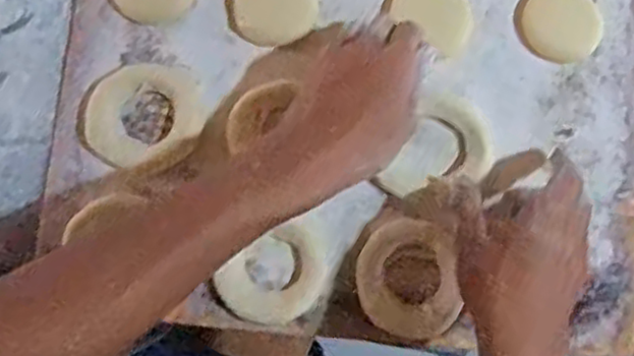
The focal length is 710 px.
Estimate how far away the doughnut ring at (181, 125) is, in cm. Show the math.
Edge pixels: (78, 119), (205, 118)
True span ≈ 8.9 cm
Span in the image = √((205 − 78)² + (119 − 118)²) = 127 px
Depth = focal length × true span / span in the image = 710 × 8.9 / 127 = 49.8 cm
